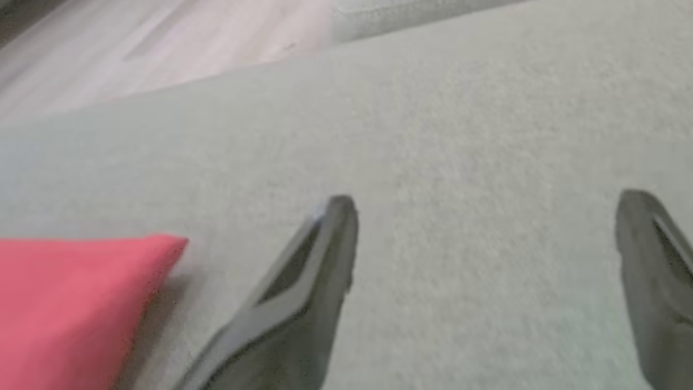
**Question:** Camera distance of pixel [0, 21]? No need to be exact.
**Answer:** 281 cm

**Question:** What depth does the camera see pixel [653, 266] at? No need to be exact.
**Answer:** 8 cm

**Question:** Using depth, how far is pixel [45, 34] from pixel [386, 213]? No need to be exact.
**Answer:** 245 cm

**Question:** Are the camera and pixel [379, 172] separated by more than 60 cm?
**Answer:** no

**Question:** How far back from the lens is pixel [386, 213]? No need to be exact.
**Answer:** 24 cm

**Question:** Tell me how far into the scene pixel [183, 65] sits, measured from the camera. No need to be exact.
**Answer:** 164 cm

**Question:** Pixel [653, 266] from pixel [101, 219], distance? No need to be exact.
**Answer:** 28 cm

